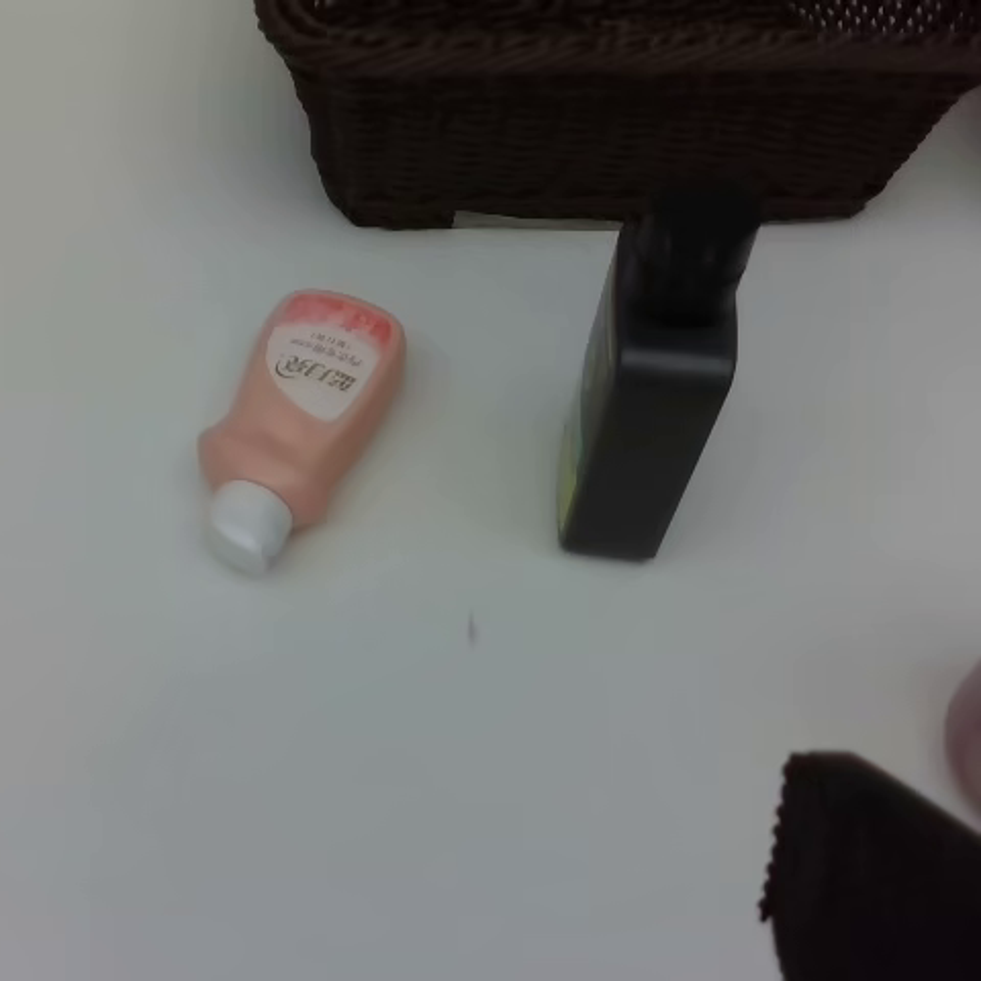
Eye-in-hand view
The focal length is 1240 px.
Tell me how far the end effector's fingertips are from the dark basket at x=493, y=107. Give it in metres.

0.390 m

